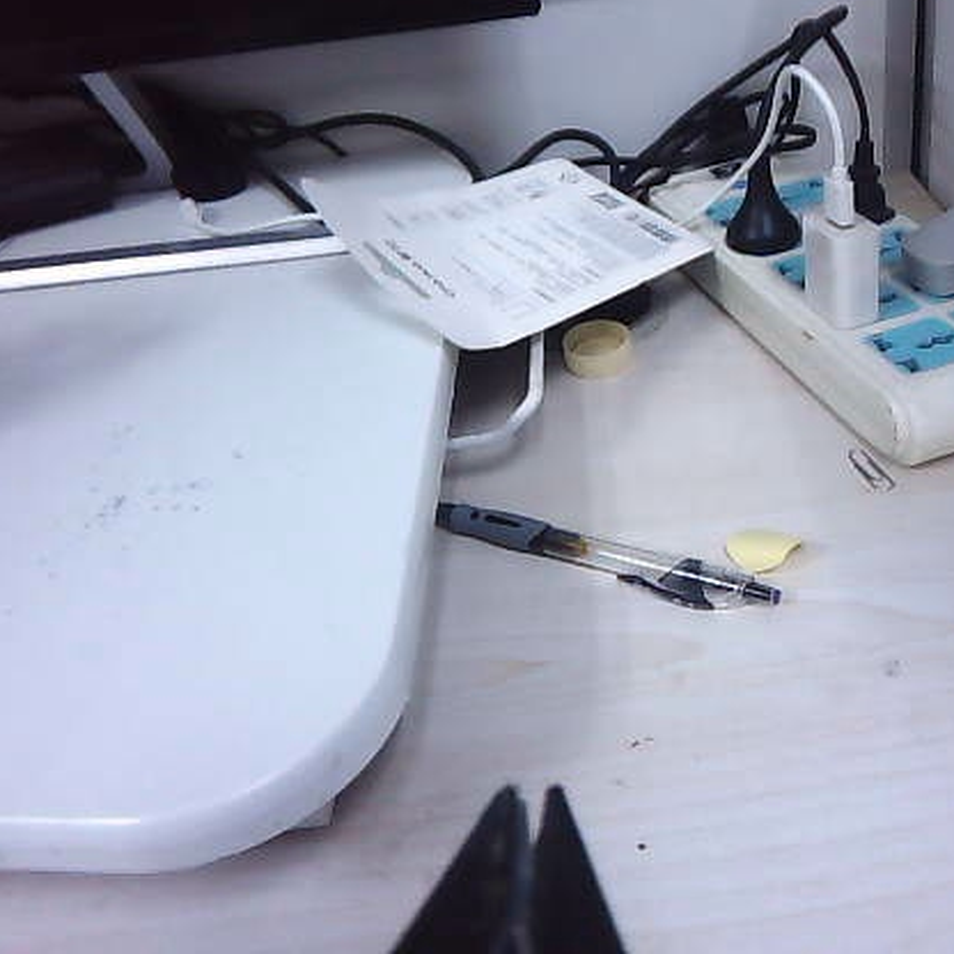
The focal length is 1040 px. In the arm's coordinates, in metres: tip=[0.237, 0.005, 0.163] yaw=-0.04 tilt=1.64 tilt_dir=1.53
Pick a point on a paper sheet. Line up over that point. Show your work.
Paper sheet: at (514, 251)
Going straight down, the gripper lands: below the image
Error right in the image ≈ -0.059 m
Error up in the image ≈ 0.365 m
Image right, in the arm's axes = (cos(yaw), sin(yaw)) = (cos(-0.04), sin(-0.04)) = (0.999, -0.040)
Image up, in the arm's axes = (-sin(yaw), cos(yaw)) = (0.040, 0.999)
Move = error right · image right + error up · image up = -0.059 · (0.999, -0.040) + 0.365 · (0.040, 0.999) = (-0.044, 0.367) m
New position = tip + move = (0.237, 0.005) + (-0.044, 0.367) = (0.193, 0.372) m
Distance to move = √((-0.044)² + 0.367²) = 0.370 m
Lined up before moving (within 0.02 m)? 0.370 ≥ 0.02, so no
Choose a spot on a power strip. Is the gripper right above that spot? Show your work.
Power strip: at (906, 299)
Going straight down, the gripper lands: below the image
Error right in the image ≈ 0.105 m
Error up in the image ≈ 0.335 m
Image right, in the arm's axes = (cos(yaw), sin(yaw)) = (cos(-0.04), sin(-0.04)) = (0.999, -0.040)
Image up, in the arm's axes = (-sin(yaw), cos(yaw)) = (0.040, 0.999)
Move = error right · image right + error up · image up = 0.105 · (0.999, -0.040) + 0.335 · (0.040, 0.999) = (0.118, 0.330) m
New position = tip + move = (0.237, 0.005) + (0.118, 0.330) = (0.355, 0.335) m
Distance to move = √(0.118² + 0.330²) = 0.350 m
Lined up (within 0.02 m)? 0.350 ≥ 0.02, so no
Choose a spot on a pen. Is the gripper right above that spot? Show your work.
Pen: at (608, 553)
Going straight down, the gripper lands: below the image
Error right in the image ≈ -0.020 m
Error up in the image ≈ 0.230 m
Image right, in the arm's axes = (cos(yaw), sin(yaw)) = (cos(-0.04), sin(-0.04)) = (0.999, -0.040)
Image up, in the arm's axes = (-sin(yaw), cos(yaw)) = (0.040, 0.999)
Move = error right · image right + error up · image up = -0.020 · (0.999, -0.040) + 0.230 · (0.040, 0.999) = (-0.011, 0.231) m
New position = tip + move = (0.237, 0.005) + (-0.011, 0.231) = (0.226, 0.236) m
Distance to move = √((-0.011)² + 0.231²) = 0.231 m
Lined up (within 0.02 m)? 0.231 ≥ 0.02, so no
